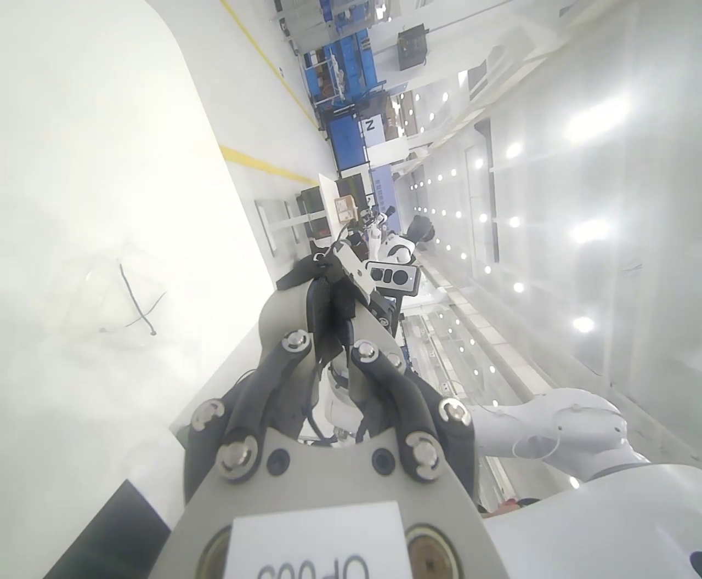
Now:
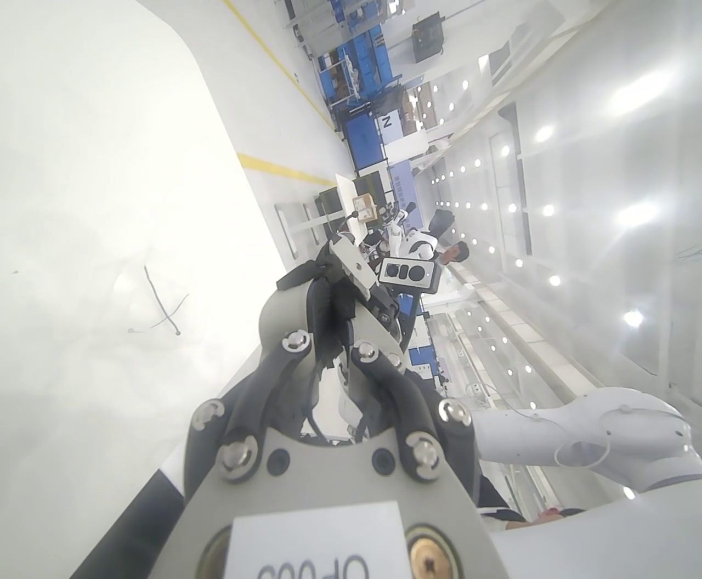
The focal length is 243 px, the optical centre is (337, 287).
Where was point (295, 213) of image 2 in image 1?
[276, 210]
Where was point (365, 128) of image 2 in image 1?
[349, 130]
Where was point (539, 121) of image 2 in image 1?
[510, 139]
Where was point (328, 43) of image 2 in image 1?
[314, 40]
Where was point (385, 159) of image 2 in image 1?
[367, 162]
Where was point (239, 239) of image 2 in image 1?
[221, 237]
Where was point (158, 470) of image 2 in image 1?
[125, 480]
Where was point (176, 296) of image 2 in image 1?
[152, 294]
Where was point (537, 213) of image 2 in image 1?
[505, 223]
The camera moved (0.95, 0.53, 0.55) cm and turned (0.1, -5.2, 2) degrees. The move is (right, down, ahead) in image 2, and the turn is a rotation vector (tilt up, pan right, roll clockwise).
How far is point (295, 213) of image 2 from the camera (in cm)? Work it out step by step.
Match in image 1: (276, 210)
Lens distortion: small
With the camera's turn undone = (276, 210) rotated by (-0.1, 5.2, -2) degrees = (296, 214)
Disparity in x = 296 - 295 = 1 px, too small to triangulate
Estimated depth ~ 248.6 cm
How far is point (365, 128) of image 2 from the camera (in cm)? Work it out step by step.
Match in image 1: (349, 130)
Lens distortion: small
With the camera's turn undone = (349, 130) rotated by (-0.1, 5.2, -2) degrees = (366, 129)
Disparity in x = 366 - 365 = 1 px, too small to triangulate
Estimated depth ~ 534.4 cm
